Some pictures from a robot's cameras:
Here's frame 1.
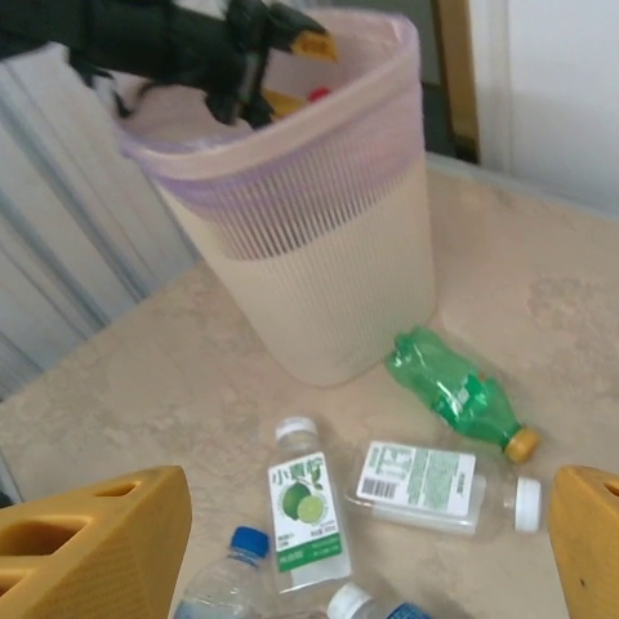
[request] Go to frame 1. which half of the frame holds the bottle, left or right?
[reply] right
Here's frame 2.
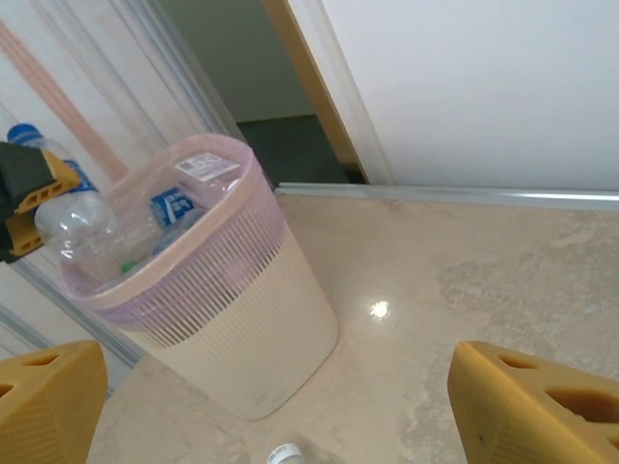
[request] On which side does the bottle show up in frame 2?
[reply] left
